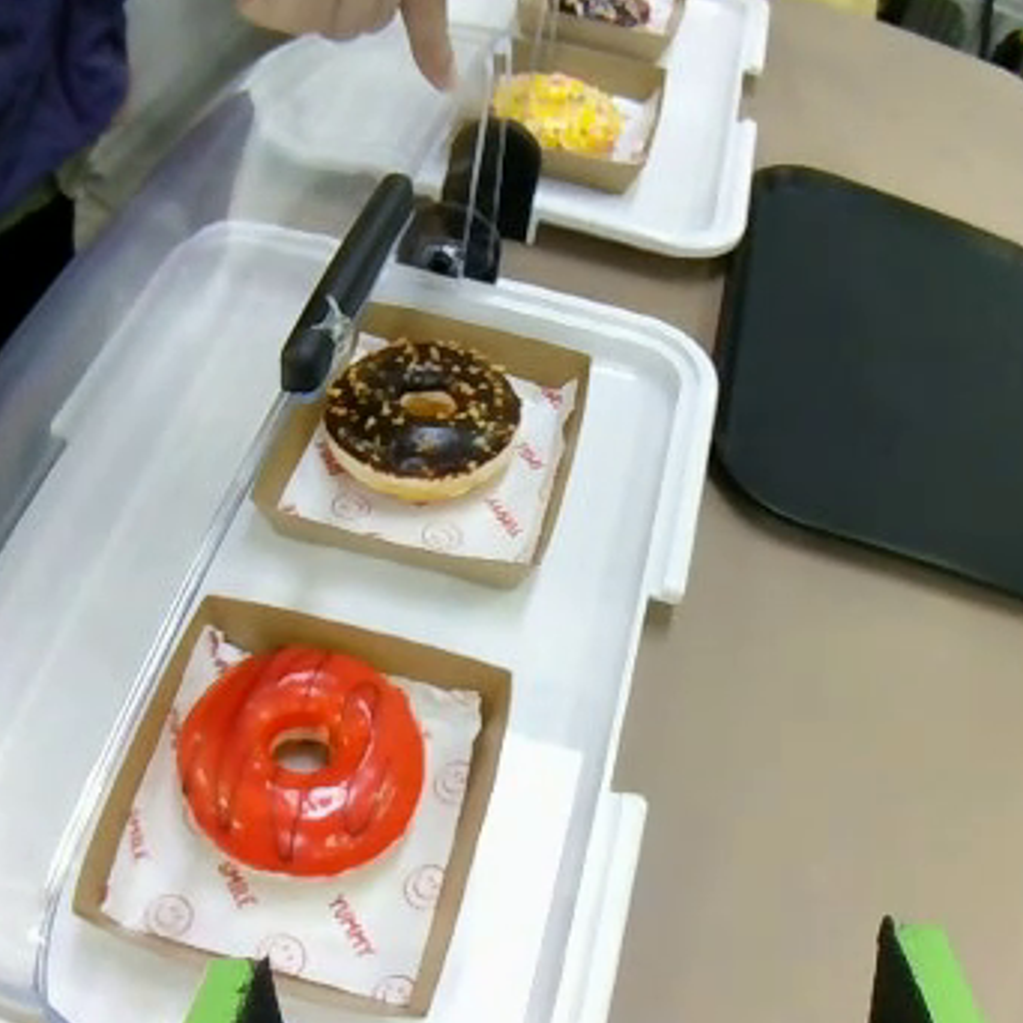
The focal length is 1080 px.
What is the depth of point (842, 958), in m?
0.414
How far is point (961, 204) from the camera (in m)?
0.743
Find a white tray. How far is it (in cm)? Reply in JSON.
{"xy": [695, 207], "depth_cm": 66.2}
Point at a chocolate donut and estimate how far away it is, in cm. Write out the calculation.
Pixel: (423, 414)
Opposite edges: (324, 421), (518, 421)
Span in pixels = 518 − 324 = 194 px
Real span ≈ 9.1 cm
Distance = focal length × real span ÷ span in pixels = 1080 × 9.1 ÷ 194 = 50.7 cm
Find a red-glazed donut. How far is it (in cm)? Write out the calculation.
Pixel: (324, 821)
Opposite edges: (177, 761), (423, 761)
Span in pixels = 423 − 177 = 246 px
Real span ≈ 9.1 cm
Distance = focal length × real span ÷ span in pixels = 1080 × 9.1 ÷ 246 = 40.0 cm
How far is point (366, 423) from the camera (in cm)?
49.4
